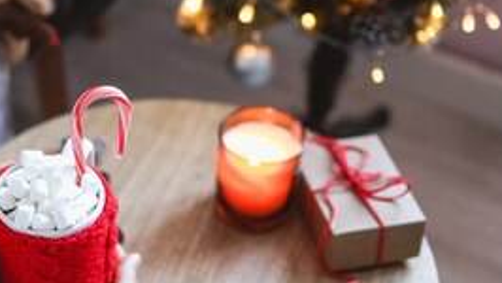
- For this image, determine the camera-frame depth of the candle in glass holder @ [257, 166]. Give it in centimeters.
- 137 centimeters
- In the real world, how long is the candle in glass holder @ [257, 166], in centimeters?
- 10 centimeters
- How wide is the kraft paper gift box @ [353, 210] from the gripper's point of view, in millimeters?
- 85 millimeters
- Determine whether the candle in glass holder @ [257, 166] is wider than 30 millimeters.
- Yes
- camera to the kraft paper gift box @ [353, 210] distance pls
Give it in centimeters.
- 137 centimeters
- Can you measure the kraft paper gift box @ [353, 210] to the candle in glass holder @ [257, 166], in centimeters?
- 9 centimeters
